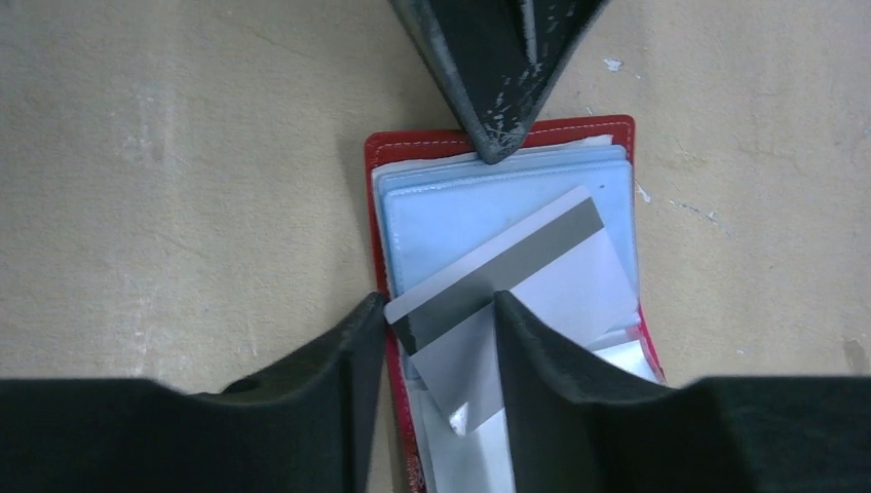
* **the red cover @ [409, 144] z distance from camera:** 5.6 inches
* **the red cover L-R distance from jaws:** left by 0.4 inches
